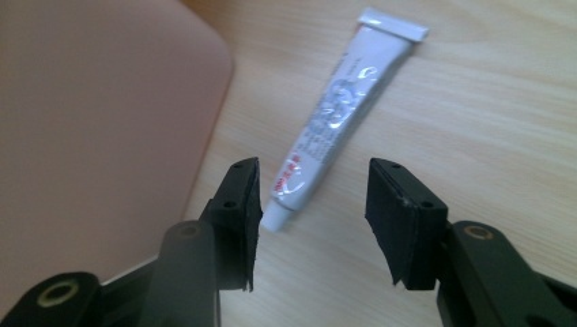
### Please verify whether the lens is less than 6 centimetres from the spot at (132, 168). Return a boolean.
False

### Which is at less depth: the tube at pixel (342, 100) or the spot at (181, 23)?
Should be the spot at (181, 23).

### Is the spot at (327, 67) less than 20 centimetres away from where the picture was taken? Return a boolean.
True

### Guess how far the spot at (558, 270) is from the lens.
It's about 14.7 centimetres away.

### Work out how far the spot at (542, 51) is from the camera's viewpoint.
Its depth is about 14.5 centimetres.

